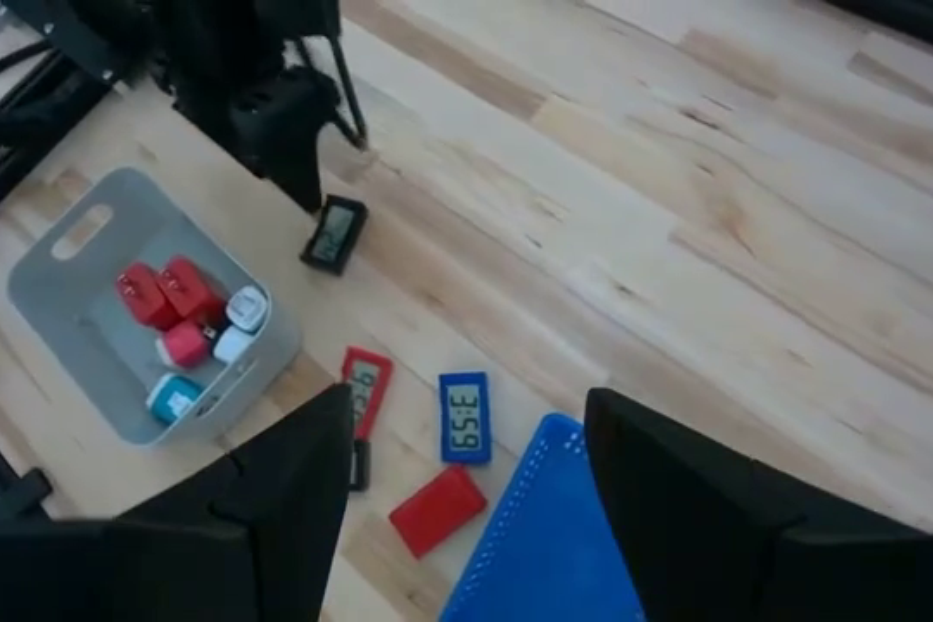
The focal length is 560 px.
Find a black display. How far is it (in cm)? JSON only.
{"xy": [334, 234], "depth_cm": 46.6}
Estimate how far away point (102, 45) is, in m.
0.558
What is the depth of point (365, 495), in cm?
41.1
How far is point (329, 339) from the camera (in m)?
0.453
